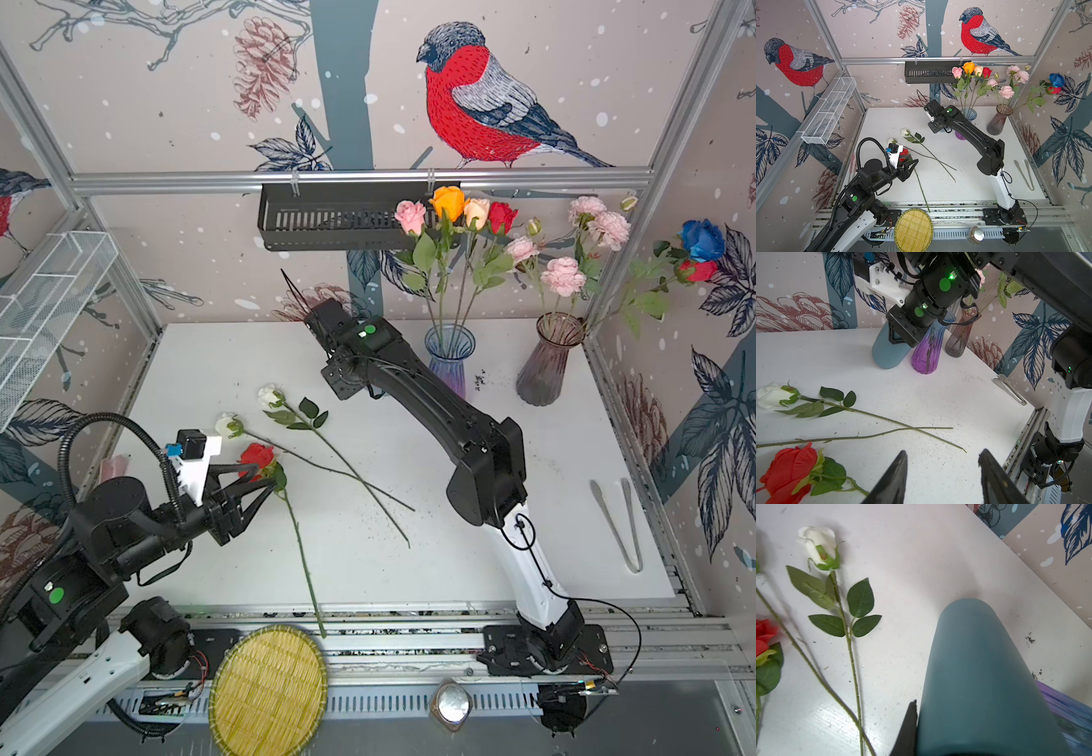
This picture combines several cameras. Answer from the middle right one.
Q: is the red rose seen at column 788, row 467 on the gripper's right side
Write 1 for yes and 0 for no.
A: 0
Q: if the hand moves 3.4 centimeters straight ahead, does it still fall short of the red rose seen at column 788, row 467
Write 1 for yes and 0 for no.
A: 1
